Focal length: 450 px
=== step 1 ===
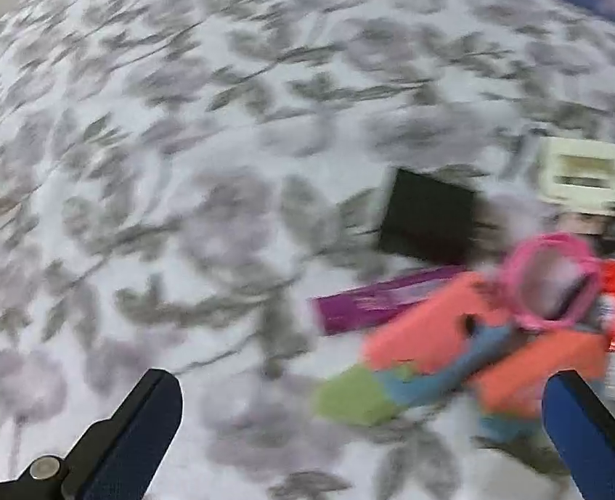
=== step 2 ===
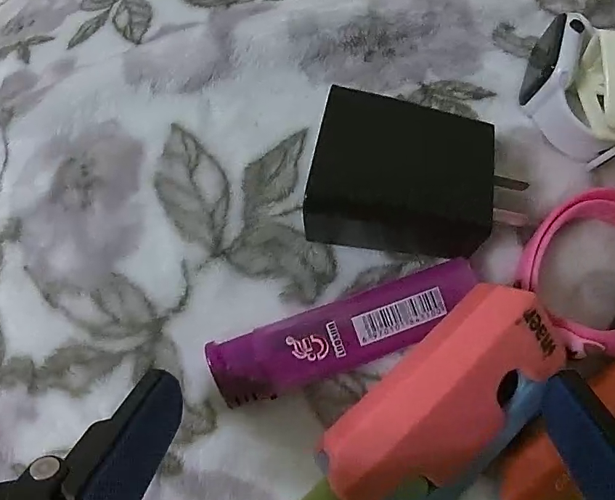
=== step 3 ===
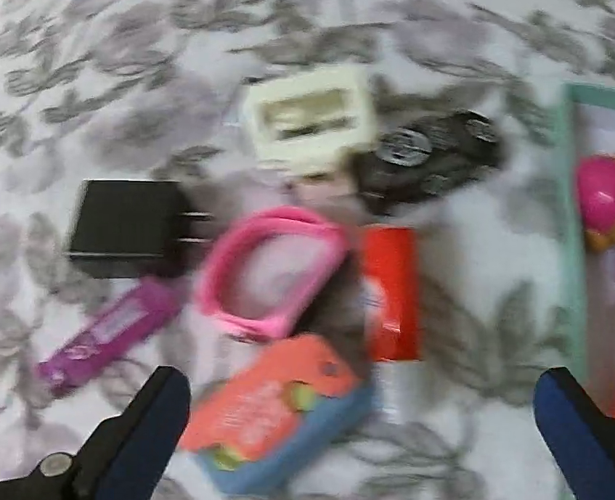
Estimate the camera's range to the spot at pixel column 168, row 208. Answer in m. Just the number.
0.187
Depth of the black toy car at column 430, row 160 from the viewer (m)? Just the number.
0.177
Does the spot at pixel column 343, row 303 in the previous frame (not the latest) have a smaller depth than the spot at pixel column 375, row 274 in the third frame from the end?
Yes
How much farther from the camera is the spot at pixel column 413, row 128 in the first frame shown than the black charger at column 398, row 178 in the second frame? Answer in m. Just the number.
0.155
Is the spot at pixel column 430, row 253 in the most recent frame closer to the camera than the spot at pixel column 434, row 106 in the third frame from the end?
Yes
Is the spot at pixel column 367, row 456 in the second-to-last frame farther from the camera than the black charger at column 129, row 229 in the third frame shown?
No
